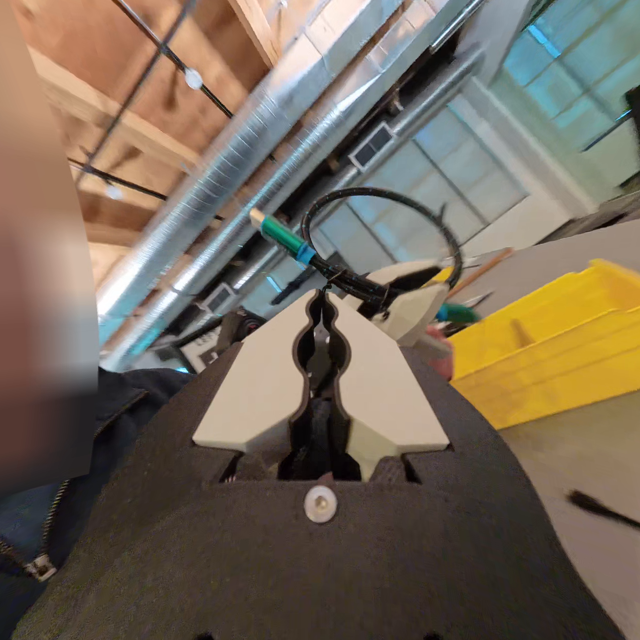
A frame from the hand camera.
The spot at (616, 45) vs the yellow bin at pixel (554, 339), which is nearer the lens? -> the yellow bin at pixel (554, 339)
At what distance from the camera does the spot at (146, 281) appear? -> about 3.27 m
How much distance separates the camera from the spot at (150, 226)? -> about 2.88 m
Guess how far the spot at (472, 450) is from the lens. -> about 0.06 m
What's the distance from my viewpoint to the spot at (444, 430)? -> about 0.07 m
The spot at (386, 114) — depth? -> about 4.26 m
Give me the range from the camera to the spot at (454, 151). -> about 4.58 m
